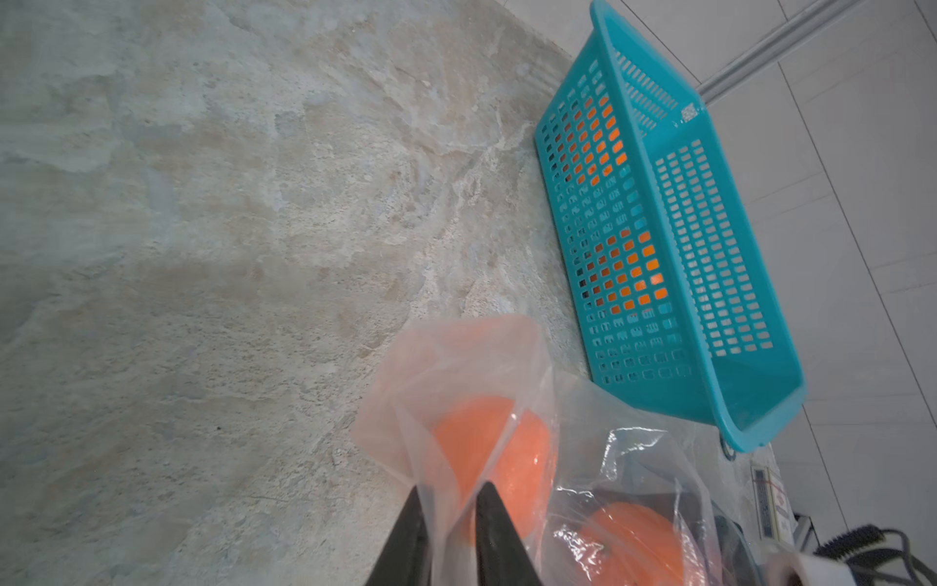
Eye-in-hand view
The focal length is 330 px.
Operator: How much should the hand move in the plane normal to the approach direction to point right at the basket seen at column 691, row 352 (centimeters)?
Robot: You'd move 16.0 cm to the right and 3.7 cm down.
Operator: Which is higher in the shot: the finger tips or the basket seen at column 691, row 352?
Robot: The basket seen at column 691, row 352 is higher in the shot.
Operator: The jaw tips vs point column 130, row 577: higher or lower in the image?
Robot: In the image, the jaw tips appear higher than point column 130, row 577.
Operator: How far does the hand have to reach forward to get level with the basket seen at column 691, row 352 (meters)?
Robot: Around 0.122 m forward.
